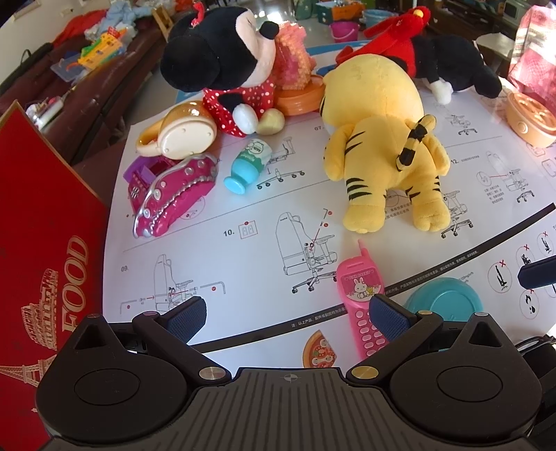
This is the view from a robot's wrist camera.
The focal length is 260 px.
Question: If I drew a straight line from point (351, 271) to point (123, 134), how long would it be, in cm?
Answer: About 165.0 cm

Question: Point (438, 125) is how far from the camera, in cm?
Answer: About 28.2 cm

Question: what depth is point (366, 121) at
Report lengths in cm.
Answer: About 21.4 cm

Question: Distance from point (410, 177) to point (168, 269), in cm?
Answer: About 24.6 cm

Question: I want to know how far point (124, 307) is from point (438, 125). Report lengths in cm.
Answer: About 43.8 cm

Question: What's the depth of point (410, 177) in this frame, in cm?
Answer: About 20.4 cm

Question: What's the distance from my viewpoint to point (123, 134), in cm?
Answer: About 127.3 cm

